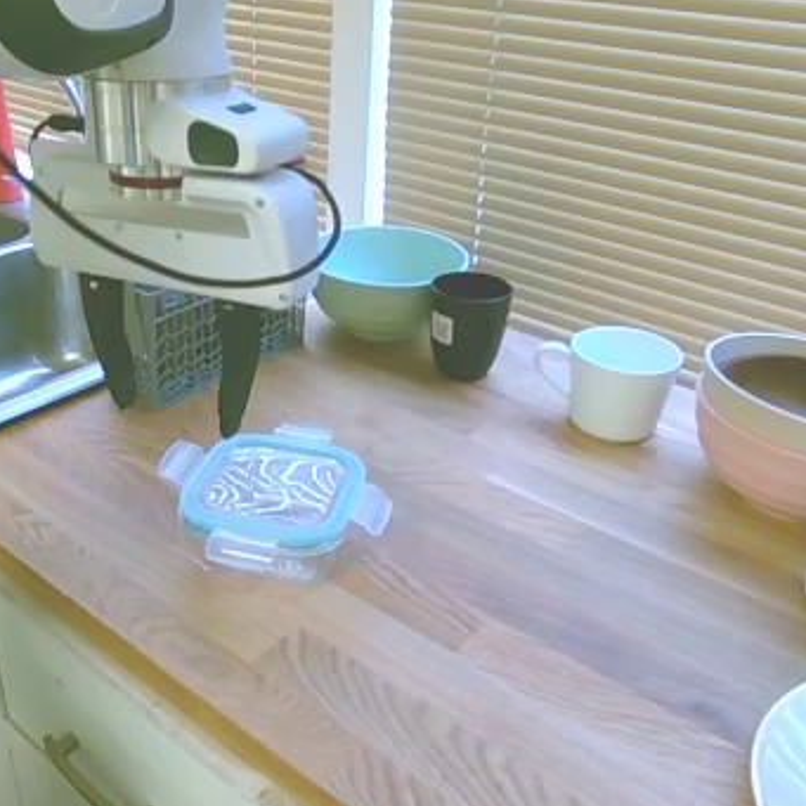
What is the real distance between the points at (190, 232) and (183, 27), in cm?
11.2
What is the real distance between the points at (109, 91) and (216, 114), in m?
0.059
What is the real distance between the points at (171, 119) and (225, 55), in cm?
5.4
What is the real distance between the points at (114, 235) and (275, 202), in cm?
12.3
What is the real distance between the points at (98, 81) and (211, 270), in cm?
12.0
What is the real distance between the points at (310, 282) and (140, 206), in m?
0.115
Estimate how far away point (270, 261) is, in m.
0.516
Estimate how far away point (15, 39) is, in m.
0.411
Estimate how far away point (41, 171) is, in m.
0.578
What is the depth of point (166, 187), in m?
0.526
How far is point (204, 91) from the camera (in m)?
0.501
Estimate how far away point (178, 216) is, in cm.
54.1
